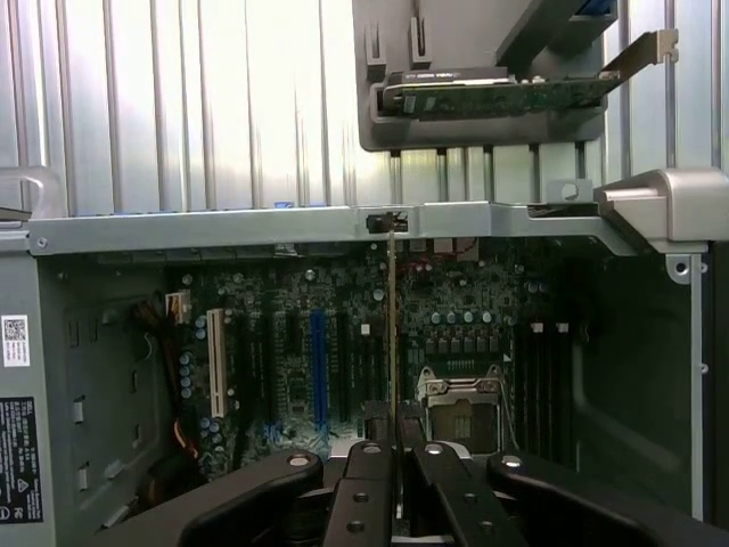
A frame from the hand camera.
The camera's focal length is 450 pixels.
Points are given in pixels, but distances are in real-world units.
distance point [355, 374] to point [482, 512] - 11.4 inches.
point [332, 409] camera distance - 14.5 inches.
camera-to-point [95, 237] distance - 8.4 inches.
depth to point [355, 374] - 14.4 inches.
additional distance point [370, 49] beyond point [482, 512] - 10.8 inches.
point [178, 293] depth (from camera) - 14.2 inches.
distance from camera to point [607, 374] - 12.6 inches.
